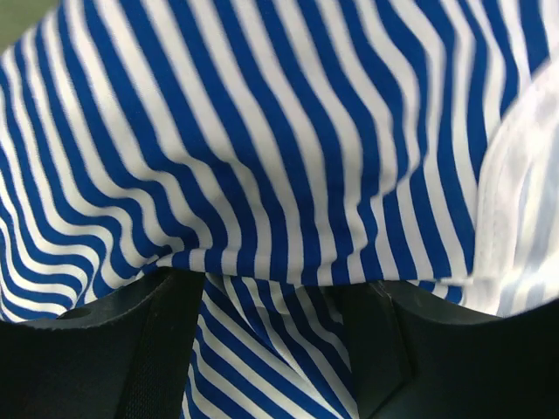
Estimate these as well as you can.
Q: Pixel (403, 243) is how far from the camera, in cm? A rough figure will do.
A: 11 centimetres
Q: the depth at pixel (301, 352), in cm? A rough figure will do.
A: 12 centimetres
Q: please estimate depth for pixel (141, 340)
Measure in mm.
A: 76 millimetres
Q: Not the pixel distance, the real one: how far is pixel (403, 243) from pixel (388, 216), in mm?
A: 10 millimetres
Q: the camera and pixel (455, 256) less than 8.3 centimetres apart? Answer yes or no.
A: no
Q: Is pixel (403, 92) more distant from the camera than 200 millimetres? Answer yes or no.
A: no
